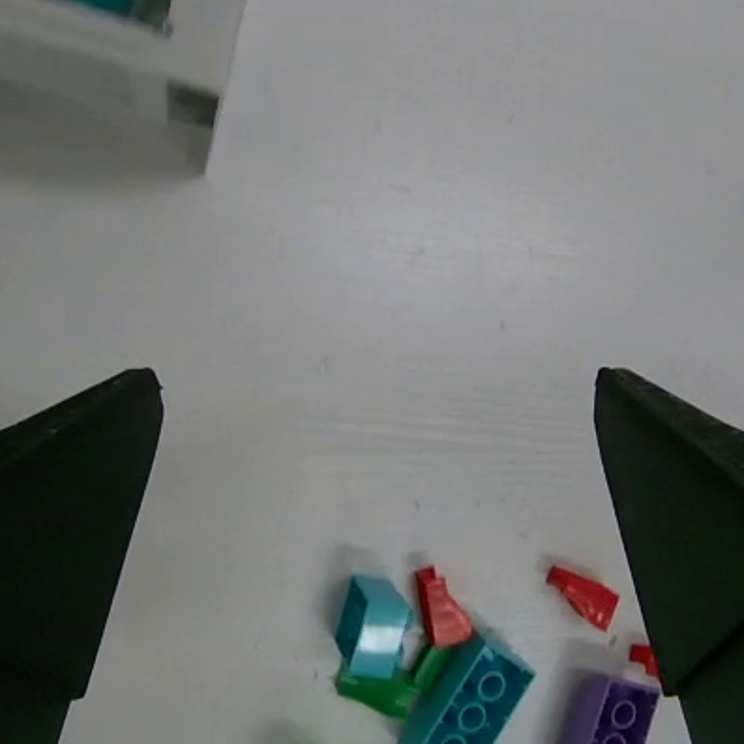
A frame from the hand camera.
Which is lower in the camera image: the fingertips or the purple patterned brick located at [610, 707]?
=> the purple patterned brick located at [610, 707]
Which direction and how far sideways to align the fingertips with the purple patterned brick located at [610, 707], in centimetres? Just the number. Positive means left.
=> -10.7
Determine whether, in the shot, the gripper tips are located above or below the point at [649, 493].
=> above
